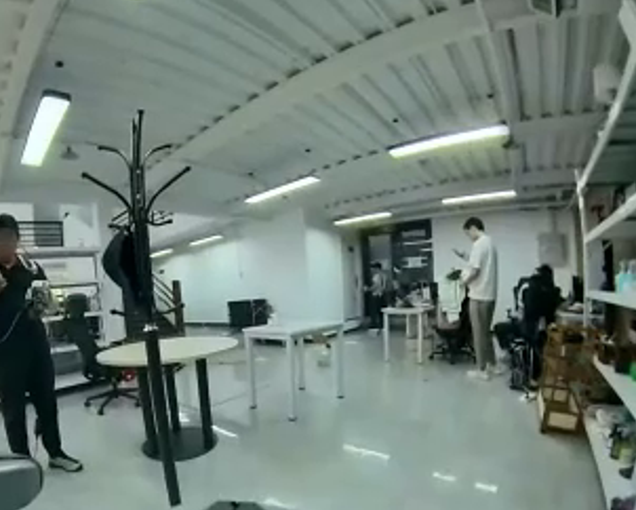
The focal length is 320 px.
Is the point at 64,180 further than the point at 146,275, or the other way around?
the point at 64,180

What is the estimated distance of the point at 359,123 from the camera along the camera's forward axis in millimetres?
3700

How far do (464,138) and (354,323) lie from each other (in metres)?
3.63

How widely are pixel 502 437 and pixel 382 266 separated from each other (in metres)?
4.15

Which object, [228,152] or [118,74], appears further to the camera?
[228,152]

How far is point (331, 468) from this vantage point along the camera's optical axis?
161.7cm

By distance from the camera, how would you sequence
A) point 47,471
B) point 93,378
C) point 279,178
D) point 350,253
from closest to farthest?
point 47,471 → point 93,378 → point 279,178 → point 350,253

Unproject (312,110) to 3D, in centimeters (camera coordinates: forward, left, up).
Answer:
(334.3, 1.5, 147.9)

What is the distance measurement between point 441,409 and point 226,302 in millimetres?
3991

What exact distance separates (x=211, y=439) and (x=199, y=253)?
4.29 meters

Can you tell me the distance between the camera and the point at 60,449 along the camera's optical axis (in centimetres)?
132.7

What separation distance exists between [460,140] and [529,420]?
2621 millimetres

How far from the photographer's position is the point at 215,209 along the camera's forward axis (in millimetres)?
5214

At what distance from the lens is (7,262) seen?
1269mm

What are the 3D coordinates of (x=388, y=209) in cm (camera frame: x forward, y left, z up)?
(595.3, -125.3, 81.5)

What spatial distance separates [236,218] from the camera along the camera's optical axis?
537.2cm

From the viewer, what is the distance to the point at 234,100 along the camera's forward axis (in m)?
2.91

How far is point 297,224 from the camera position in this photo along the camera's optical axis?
5.48 metres

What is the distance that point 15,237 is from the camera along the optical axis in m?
1.30

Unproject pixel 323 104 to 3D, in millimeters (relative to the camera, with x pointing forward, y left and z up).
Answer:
(3259, -91, 1503)

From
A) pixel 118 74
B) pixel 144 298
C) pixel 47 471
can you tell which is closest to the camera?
pixel 144 298

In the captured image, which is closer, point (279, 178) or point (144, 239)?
point (144, 239)

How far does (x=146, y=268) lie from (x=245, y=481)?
132.1cm
